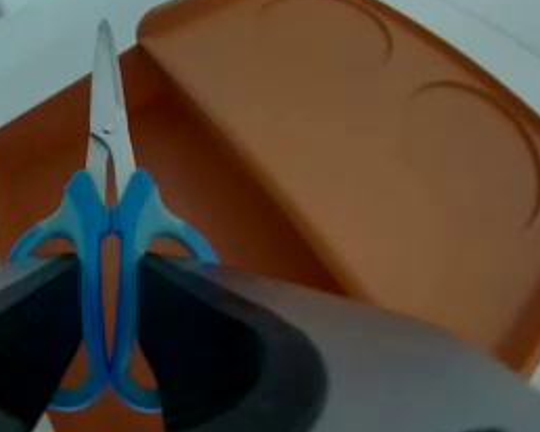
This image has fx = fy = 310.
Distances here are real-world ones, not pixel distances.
A straight line from the point at (229, 258) to the point at (178, 7) would be 5.9 in long.
A straight line from the point at (97, 357) to the point at (317, 254) would be 3.3 in long.
A straight line from the point at (141, 202) to the point at (252, 160) would be 2.0 in long.
From where the picture was taken, the point at (317, 254) is about 5.1 in away.
From the viewpoint of this photo, the point at (229, 258) is 7.3 in away.
The depth offset of the point at (252, 160) relative to the point at (97, 357) is 1.4 in.
The estimated depth of the point at (178, 7) from the camera is 6.2 in.
The range from the camera to the point at (331, 277) is 5.3 in.
